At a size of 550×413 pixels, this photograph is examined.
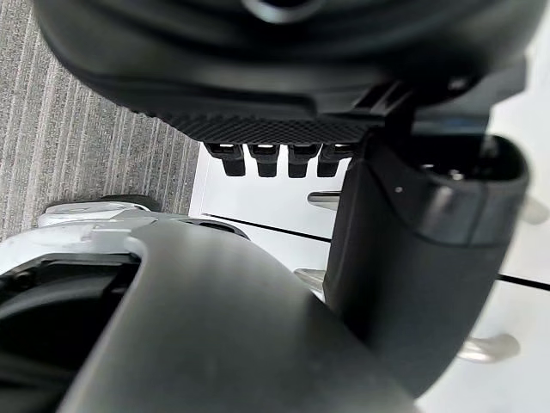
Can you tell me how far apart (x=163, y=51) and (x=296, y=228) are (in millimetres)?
211

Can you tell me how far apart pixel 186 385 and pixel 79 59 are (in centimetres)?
5.7

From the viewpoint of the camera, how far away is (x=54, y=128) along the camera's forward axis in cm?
44.3

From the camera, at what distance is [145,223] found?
0.107 meters

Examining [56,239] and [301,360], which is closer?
[301,360]

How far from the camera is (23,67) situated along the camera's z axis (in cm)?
41.1

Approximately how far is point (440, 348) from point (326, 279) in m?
0.029

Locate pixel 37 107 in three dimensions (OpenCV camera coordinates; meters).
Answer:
(-0.428, -0.196, 0.427)

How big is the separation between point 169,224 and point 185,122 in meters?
0.044

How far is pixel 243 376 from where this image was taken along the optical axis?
4.1 centimetres

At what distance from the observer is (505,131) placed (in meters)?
0.119

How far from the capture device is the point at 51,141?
0.443 metres

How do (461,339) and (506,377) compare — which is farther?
(506,377)

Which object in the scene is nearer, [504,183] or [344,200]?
[504,183]

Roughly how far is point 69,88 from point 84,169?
0.144 metres

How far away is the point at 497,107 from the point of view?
4.81 inches

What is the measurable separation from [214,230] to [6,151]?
0.561 m

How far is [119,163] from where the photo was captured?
1.650 feet

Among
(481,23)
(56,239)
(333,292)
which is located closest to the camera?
(481,23)

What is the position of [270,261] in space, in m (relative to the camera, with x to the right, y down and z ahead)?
(-0.005, 0.011, 0.071)

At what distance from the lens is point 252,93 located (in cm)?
4.9

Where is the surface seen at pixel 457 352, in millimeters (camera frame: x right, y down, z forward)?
(35, 27, 53)

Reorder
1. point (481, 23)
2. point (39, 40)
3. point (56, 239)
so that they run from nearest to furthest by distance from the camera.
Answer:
point (481, 23)
point (56, 239)
point (39, 40)
